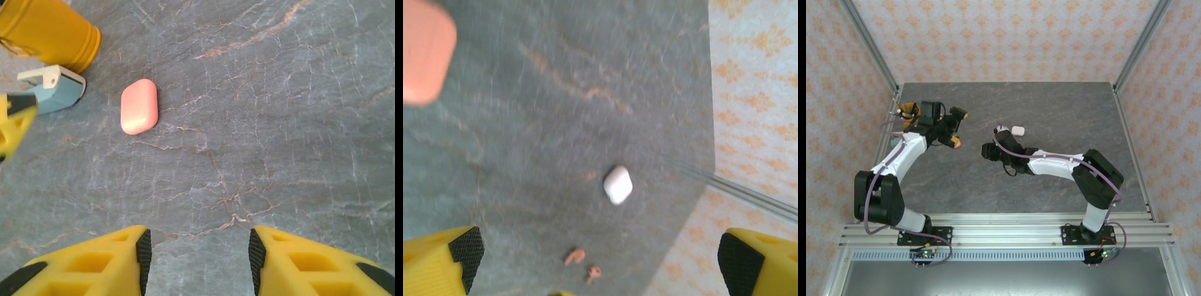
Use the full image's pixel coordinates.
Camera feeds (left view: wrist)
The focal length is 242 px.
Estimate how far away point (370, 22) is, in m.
0.17
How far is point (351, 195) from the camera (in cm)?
15.1
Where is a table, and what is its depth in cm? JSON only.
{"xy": [278, 122], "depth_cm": 18.9}
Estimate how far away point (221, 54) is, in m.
0.24
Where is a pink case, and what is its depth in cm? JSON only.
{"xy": [139, 106], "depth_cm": 25.2}
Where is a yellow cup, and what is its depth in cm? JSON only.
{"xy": [49, 30], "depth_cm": 31.3}
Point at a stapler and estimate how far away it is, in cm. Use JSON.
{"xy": [52, 87], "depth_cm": 32.3}
